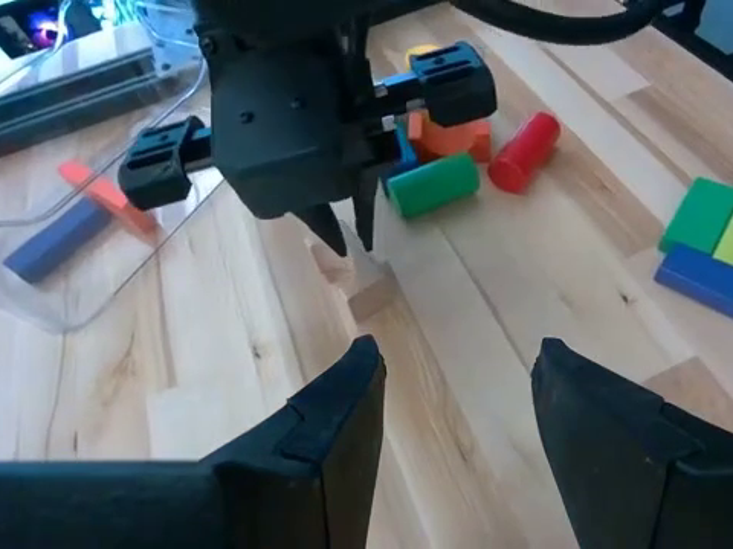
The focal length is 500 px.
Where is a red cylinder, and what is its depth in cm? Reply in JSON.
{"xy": [524, 150], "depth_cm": 35.1}
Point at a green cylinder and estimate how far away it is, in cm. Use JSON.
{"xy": [432, 183], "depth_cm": 34.7}
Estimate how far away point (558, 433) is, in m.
0.09
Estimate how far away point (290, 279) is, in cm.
34.5
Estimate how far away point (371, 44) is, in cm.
49.6
